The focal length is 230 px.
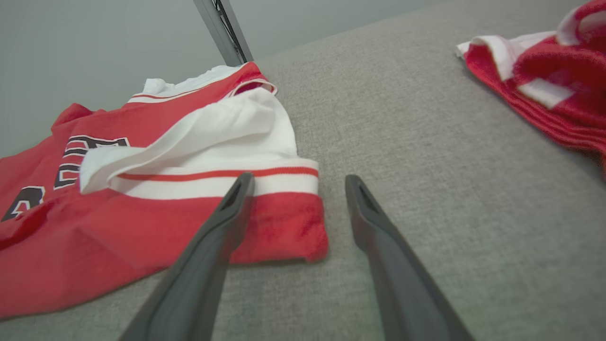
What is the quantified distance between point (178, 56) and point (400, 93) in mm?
596

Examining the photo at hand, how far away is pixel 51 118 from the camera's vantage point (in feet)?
2.126

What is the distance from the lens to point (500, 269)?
0.083 meters

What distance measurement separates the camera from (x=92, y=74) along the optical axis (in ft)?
1.883

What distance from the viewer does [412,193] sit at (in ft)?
0.362

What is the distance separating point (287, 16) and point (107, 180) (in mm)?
552

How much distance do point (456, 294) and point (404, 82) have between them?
0.140 m

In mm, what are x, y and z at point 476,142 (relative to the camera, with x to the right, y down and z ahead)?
(91, -13, 119)

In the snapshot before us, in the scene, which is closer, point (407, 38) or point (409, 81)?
point (409, 81)

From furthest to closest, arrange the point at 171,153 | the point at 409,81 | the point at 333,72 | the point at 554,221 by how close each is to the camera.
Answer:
the point at 333,72 > the point at 409,81 > the point at 171,153 > the point at 554,221

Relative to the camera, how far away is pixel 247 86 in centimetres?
21.1

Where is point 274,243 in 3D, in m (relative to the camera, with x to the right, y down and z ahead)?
(-0.011, 0.032, 0.097)

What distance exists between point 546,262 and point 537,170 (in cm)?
4.4

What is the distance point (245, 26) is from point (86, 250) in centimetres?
57.2

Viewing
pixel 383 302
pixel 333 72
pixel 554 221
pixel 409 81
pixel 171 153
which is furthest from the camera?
pixel 333 72

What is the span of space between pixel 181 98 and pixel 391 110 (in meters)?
0.212

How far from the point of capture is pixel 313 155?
0.143m

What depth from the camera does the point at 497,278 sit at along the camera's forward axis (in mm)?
81

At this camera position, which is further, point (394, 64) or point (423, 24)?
point (423, 24)

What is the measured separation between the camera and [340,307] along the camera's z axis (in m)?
0.088

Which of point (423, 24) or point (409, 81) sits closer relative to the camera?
point (409, 81)

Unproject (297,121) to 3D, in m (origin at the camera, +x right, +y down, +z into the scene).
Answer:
(-0.003, -0.033, 0.170)

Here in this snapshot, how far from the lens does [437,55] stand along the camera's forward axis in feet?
0.602
